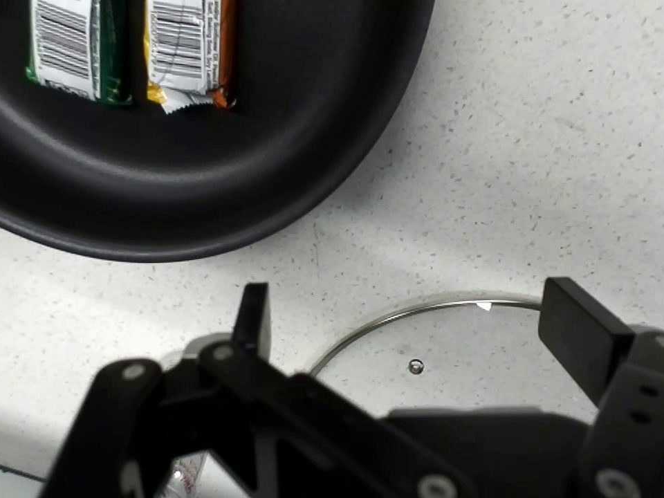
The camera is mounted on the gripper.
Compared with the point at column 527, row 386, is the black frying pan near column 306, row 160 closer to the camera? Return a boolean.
true

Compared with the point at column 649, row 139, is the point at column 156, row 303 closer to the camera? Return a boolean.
false

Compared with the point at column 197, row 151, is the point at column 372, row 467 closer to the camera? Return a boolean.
true

